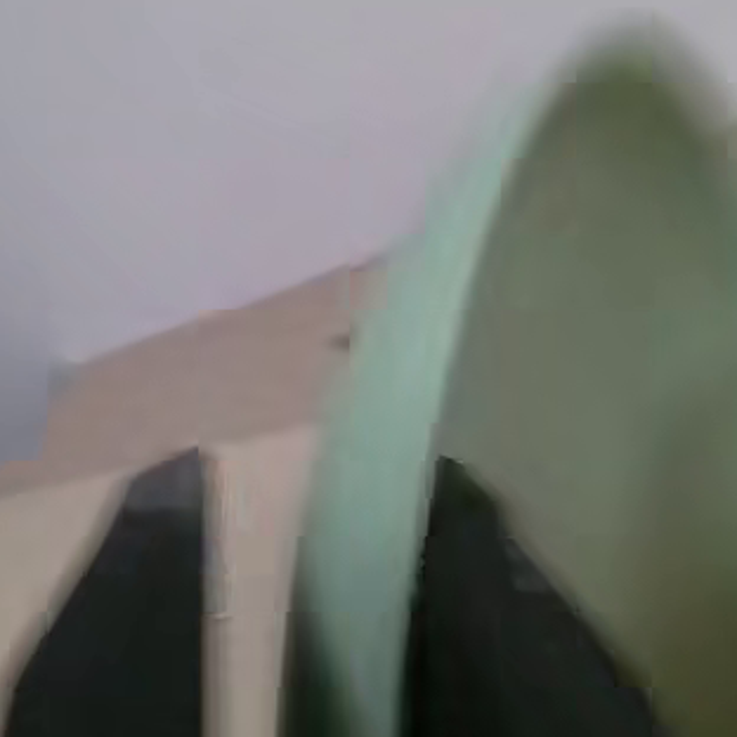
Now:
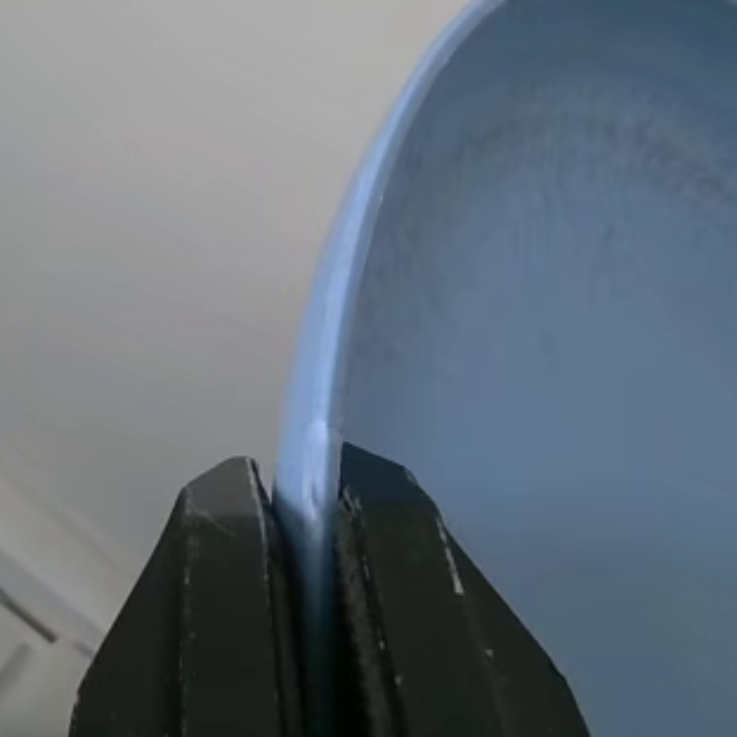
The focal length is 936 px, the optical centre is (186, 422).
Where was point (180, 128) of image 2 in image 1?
out of view
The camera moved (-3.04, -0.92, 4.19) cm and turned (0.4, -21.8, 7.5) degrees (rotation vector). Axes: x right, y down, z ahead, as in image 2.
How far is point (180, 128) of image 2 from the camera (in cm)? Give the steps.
In image 1: out of view, so can't triangulate
Depth by eye ~ 83.0 cm
